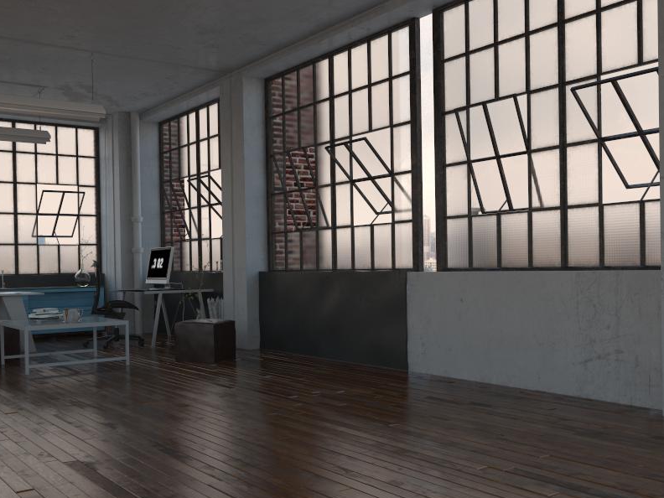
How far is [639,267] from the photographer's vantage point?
16.4ft

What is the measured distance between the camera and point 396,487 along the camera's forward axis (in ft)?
10.3

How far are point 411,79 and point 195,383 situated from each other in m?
3.30

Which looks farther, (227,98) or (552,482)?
(227,98)

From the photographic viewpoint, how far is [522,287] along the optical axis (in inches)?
222

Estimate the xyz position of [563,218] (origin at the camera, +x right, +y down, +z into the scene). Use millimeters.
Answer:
(1693, -222, 5490)

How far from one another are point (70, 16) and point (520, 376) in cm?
502

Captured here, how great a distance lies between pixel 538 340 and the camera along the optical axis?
5.51 m

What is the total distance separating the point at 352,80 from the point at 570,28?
2.54 metres

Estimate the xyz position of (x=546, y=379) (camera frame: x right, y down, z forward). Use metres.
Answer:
(1.57, 0.96, 5.46)

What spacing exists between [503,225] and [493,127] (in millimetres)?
786

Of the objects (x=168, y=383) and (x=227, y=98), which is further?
(x=227, y=98)

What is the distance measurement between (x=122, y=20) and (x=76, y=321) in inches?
115

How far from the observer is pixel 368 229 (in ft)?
24.0

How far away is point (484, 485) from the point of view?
10.4ft

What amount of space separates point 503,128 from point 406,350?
211 cm

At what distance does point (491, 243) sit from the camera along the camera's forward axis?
606 centimetres

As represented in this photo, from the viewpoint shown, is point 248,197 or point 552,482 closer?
point 552,482

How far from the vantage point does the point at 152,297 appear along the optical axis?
11.1 m

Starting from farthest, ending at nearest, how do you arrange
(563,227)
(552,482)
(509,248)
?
(509,248) > (563,227) > (552,482)

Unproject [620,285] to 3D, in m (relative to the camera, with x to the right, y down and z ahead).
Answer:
(1.92, 0.24, 4.99)

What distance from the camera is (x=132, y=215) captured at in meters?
10.9

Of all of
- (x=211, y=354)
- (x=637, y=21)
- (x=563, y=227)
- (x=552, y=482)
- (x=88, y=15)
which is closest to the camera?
(x=552, y=482)
